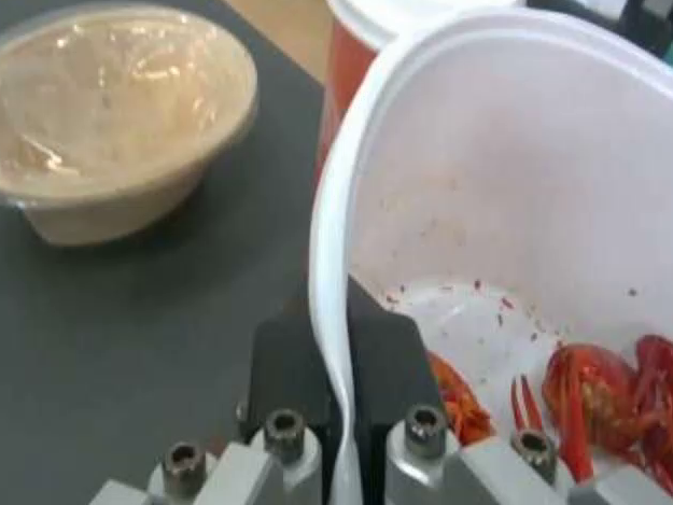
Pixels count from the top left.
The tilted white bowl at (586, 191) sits twenty-one centimetres from the camera.
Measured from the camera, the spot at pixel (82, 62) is thirty-eight centimetres away.
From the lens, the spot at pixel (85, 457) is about twenty-seven centimetres away.
